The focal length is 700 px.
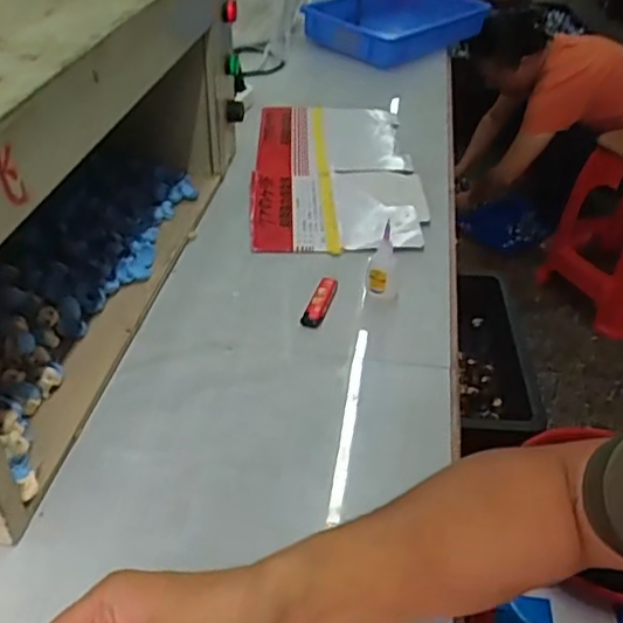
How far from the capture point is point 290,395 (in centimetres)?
63.9

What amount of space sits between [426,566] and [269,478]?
16.8 cm

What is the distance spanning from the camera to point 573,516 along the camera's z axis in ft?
1.495

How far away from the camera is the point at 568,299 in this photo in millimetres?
1836

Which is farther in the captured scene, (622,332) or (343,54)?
(622,332)

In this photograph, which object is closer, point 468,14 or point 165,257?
point 165,257

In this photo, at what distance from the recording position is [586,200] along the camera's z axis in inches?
71.30

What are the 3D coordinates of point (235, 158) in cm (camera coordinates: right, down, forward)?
(-10.4, -20.9, 95.2)

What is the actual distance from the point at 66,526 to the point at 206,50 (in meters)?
0.570

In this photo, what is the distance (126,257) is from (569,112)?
147.9cm

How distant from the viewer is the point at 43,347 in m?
0.627

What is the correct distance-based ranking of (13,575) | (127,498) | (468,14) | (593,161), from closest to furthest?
(13,575), (127,498), (468,14), (593,161)

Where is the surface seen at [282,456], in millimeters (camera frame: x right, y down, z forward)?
(-24, 121, 584)

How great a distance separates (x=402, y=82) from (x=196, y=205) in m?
0.622

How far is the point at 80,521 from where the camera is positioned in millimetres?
526

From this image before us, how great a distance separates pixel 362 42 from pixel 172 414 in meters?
0.876

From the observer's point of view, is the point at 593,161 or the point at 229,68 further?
the point at 593,161

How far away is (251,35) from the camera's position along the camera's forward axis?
4.414ft

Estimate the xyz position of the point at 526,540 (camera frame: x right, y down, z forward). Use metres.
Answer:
(0.139, 0.148, 0.450)

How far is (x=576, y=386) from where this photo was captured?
1.703 m

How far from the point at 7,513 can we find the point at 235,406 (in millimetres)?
206

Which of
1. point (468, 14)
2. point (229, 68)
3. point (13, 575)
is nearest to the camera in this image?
point (13, 575)

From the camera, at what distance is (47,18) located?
21.91 inches
